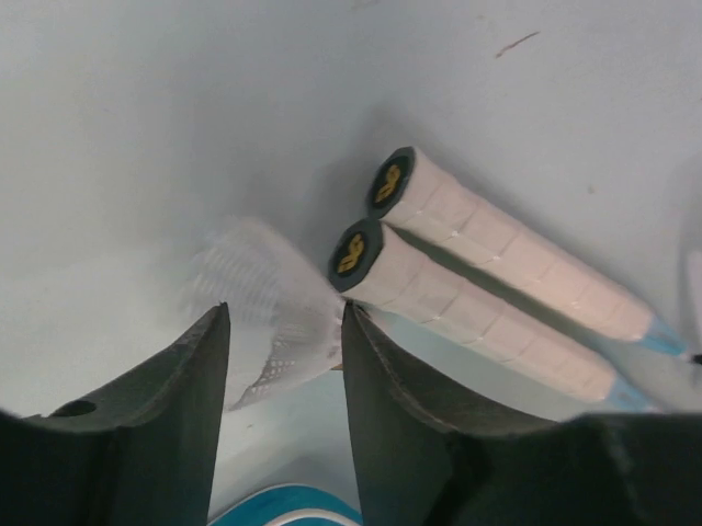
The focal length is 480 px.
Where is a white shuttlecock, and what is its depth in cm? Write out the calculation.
Location: (255, 273)
Opposite edges: (229, 219), (297, 384)
Apparent span = sqrt((297 - 229)**2 + (384 - 219)**2) = 178 px
Real span ~ 6.8 cm
Distance from the camera = focal length * real span / apparent span = 480 * 6.8 / 178 = 18.3 cm
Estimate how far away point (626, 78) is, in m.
0.236
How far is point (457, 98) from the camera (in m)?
0.205
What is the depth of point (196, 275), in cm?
17.9
